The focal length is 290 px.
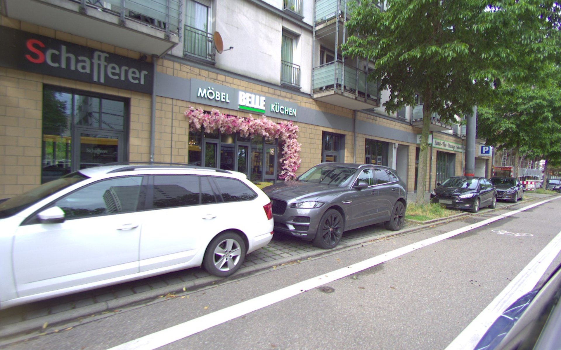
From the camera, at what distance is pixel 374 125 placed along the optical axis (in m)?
15.3

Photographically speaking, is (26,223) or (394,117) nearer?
(26,223)

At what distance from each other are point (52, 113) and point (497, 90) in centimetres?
1862

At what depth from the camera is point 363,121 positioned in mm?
14674

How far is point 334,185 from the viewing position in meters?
6.02

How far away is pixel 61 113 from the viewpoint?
13.8m

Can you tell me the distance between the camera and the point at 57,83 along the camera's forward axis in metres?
6.67

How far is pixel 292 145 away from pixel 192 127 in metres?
4.07

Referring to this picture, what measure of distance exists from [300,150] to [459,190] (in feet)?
22.0

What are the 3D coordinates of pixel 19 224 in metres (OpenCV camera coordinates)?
(-2.37, 0.47, 2.67)

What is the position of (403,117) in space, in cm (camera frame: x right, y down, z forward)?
(773, -316, 1761)

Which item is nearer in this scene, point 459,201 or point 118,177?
point 118,177

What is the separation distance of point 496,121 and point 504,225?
1632 centimetres

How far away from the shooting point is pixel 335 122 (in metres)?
13.2

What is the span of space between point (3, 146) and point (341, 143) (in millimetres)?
12043

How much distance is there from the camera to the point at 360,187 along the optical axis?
6.31 meters

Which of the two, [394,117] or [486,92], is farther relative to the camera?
[394,117]

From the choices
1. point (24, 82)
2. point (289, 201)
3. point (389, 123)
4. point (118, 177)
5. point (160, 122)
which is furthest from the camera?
point (389, 123)

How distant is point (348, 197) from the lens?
5878 millimetres

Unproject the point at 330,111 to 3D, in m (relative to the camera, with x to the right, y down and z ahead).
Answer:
(2.41, -2.60, 13.03)

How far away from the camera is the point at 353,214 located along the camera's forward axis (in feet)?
19.8

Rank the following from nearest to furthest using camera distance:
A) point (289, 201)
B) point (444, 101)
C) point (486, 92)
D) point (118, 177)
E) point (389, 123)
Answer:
point (118, 177), point (289, 201), point (486, 92), point (444, 101), point (389, 123)

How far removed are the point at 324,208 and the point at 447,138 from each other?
2065cm
